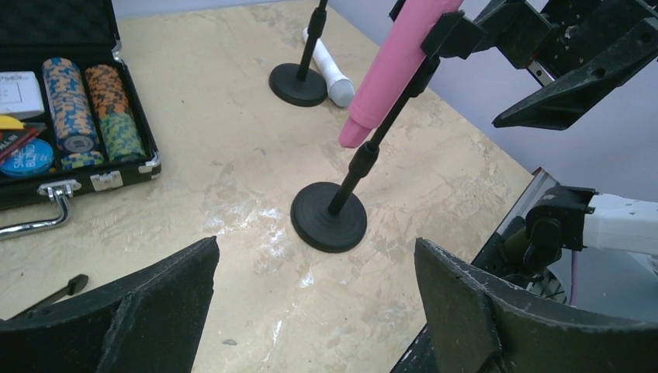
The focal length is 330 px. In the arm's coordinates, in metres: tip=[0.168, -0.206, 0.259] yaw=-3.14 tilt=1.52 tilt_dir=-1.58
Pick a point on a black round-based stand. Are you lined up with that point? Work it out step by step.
Black round-based stand: at (330, 231)
Going straight down, the gripper lands at: (247, 362)
Offset right in the picture ≈ 0.082 m
Offset up in the picture ≈ 0.163 m
Picture right, in the arm's axes = (cos(yaw), sin(yaw)) = (cos(-3.14), sin(-3.14)) = (-1.000, -0.002)
Picture up, in the arm's axes = (-sin(yaw), cos(yaw)) = (0.002, -1.000)
Move = offset right · picture right + offset up · picture up = 0.082 · (-1.000, -0.002) + 0.163 · (0.002, -1.000) = (-0.082, -0.163) m
New position = tip + move = (0.168, -0.206) + (-0.082, -0.163) = (0.086, -0.369) m
Distance to move = √((-0.082)² + (-0.163)²) = 0.182 m
Lined up (within 0.02 m)? 0.182 ≥ 0.02, so no
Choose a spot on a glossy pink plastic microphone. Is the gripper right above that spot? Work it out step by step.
Glossy pink plastic microphone: at (400, 56)
Going straight down, the gripper lands at: (247, 362)
Offset right in the picture ≈ 0.051 m
Offset up in the picture ≈ 0.149 m
Picture right, in the arm's axes = (cos(yaw), sin(yaw)) = (cos(-3.14), sin(-3.14)) = (-1.000, -0.002)
Picture up, in the arm's axes = (-sin(yaw), cos(yaw)) = (0.002, -1.000)
Move = offset right · picture right + offset up · picture up = 0.051 · (-1.000, -0.002) + 0.149 · (0.002, -1.000) = (-0.051, -0.149) m
New position = tip + move = (0.168, -0.206) + (-0.051, -0.149) = (0.117, -0.355) m
Distance to move = √((-0.051)² + (-0.149)²) = 0.157 m
Lined up (within 0.02 m)? 0.157 ≥ 0.02, so no
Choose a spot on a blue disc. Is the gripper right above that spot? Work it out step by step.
Blue disc: at (30, 161)
Going straight down, the gripper lands at: (247, 362)
Offset right in the picture ≈ -0.271 m
Offset up in the picture ≈ 0.181 m
Picture right, in the arm's axes = (cos(yaw), sin(yaw)) = (cos(-3.14), sin(-3.14)) = (-1.000, -0.002)
Picture up, in the arm's axes = (-sin(yaw), cos(yaw)) = (0.002, -1.000)
Move = offset right · picture right + offset up · picture up = -0.271 · (-1.000, -0.002) + 0.181 · (0.002, -1.000) = (0.271, -0.180) m
New position = tip + move = (0.168, -0.206) + (0.271, -0.180) = (0.439, -0.386) m
Distance to move = √(0.271² + (-0.180)²) = 0.325 m
Lined up (within 0.02 m)? 0.325 ≥ 0.02, so no
